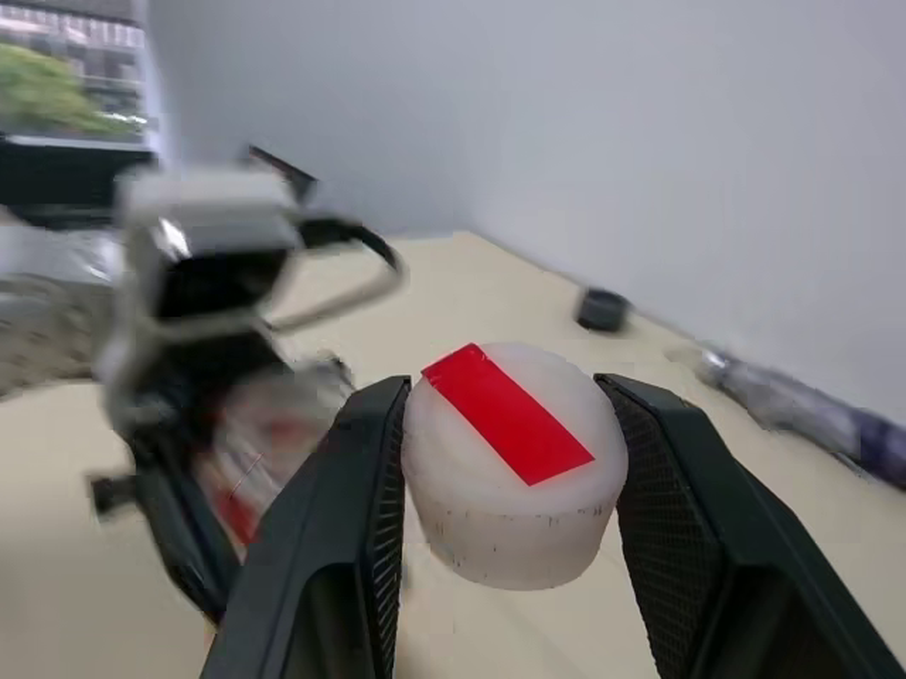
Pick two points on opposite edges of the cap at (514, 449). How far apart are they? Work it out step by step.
Real span ≈ 4.0 cm
Edge pixels: (514, 344), (514, 589)
Span in the image = 589 - 344 = 245 px
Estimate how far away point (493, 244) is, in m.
0.88
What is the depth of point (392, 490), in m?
0.07
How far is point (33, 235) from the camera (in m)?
0.21
